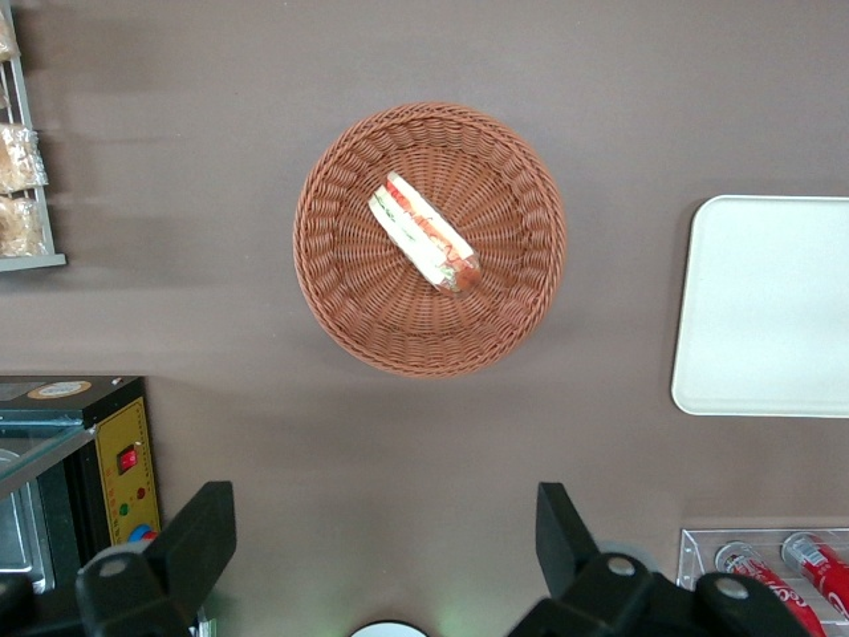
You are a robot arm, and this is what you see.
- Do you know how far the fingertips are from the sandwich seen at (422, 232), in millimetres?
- Roughly 362 mm
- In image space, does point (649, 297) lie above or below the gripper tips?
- Above
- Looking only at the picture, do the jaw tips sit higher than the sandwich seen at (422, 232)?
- No
